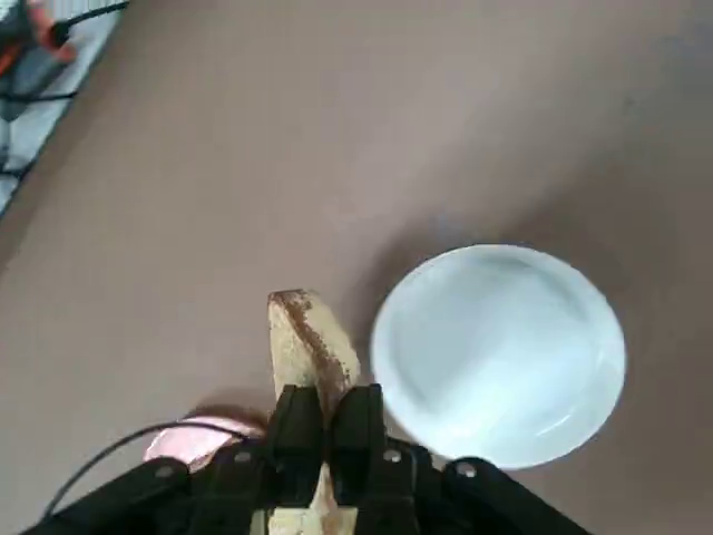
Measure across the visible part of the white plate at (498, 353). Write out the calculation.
Real size ≈ 18.9 cm
Opposite edges: (374, 331), (623, 379)
Apparent size = √((623 - 374)² + (379 - 331)²) = 254 px
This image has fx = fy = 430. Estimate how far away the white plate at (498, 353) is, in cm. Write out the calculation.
Depth = focal length · real size / apparent size = 430 · 18.9 / 254 = 32.0 cm
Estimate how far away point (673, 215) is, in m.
0.288
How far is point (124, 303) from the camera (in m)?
0.433
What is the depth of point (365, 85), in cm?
32.0
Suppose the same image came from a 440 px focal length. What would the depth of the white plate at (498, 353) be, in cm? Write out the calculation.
Depth = focal length · real size / apparent size = 440 · 18.9 / 254 = 32.7 cm
